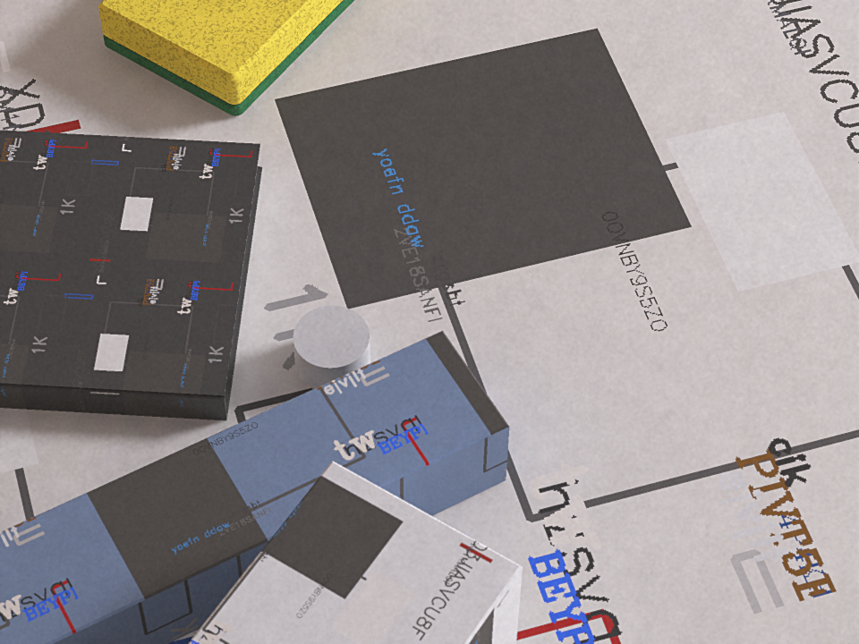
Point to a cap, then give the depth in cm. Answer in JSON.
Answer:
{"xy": [330, 344], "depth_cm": 79.9}

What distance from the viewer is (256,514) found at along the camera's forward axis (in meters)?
0.733

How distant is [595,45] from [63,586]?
0.339m

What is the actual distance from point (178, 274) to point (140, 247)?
0.020 metres

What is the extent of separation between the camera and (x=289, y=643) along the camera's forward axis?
663 mm

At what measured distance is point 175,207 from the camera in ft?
2.750

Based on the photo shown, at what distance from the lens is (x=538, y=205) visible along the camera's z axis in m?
0.859

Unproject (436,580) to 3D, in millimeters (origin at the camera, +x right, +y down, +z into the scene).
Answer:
(2, 80, 676)

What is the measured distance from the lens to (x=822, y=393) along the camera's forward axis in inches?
31.81

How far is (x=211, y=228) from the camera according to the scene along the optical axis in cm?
83.2

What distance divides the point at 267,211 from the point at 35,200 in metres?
0.090

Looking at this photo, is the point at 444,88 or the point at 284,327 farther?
the point at 444,88

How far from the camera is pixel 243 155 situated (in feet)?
2.801

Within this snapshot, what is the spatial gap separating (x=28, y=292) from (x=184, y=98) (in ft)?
0.401

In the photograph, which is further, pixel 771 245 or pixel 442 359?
pixel 771 245

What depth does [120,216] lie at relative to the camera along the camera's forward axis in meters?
0.836

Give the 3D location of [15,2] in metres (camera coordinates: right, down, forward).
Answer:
(-0.175, -0.135, 0.922)

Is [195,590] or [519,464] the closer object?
[195,590]
